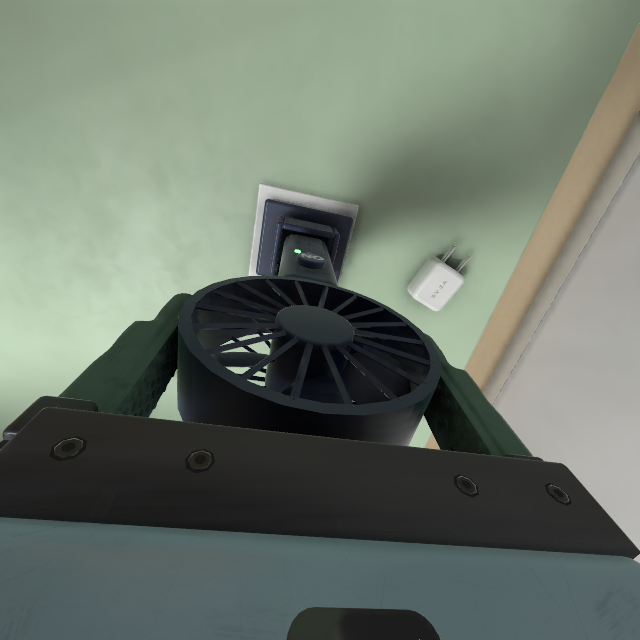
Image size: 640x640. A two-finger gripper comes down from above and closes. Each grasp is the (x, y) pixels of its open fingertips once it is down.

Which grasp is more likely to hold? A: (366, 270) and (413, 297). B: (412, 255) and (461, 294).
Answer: B

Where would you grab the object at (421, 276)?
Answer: [[396, 285], [473, 266]]

